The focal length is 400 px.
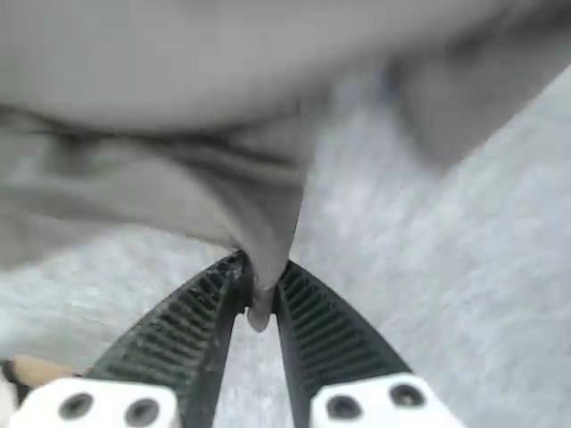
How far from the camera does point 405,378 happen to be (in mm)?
79

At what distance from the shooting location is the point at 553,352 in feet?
0.716

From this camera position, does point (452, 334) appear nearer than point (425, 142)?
No

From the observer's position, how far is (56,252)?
0.197 metres

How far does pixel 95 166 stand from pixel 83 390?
119 mm

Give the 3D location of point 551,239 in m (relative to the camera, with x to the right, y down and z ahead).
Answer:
(0.122, 0.013, 0.182)

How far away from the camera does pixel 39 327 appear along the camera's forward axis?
0.745ft

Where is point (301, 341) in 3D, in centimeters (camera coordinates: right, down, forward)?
(0.5, 3.1, 9.5)

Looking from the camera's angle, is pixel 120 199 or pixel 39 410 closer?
pixel 39 410

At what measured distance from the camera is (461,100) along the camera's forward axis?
5.90 inches

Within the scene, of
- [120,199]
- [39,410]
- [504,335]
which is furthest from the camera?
[504,335]

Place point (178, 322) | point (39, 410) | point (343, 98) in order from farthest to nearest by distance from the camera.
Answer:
point (343, 98), point (178, 322), point (39, 410)

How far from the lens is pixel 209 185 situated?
167 millimetres

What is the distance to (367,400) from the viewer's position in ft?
0.244

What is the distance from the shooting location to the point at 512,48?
0.465ft

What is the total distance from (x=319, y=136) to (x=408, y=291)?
0.307ft

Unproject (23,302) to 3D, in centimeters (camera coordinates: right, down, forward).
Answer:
(-13.8, 5.0, 21.8)

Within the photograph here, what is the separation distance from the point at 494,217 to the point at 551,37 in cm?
7.4

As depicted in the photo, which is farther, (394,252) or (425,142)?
(394,252)

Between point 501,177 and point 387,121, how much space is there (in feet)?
0.182

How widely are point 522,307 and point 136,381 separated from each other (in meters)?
0.194

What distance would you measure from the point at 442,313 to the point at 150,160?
0.160m

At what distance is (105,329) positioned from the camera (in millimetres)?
225
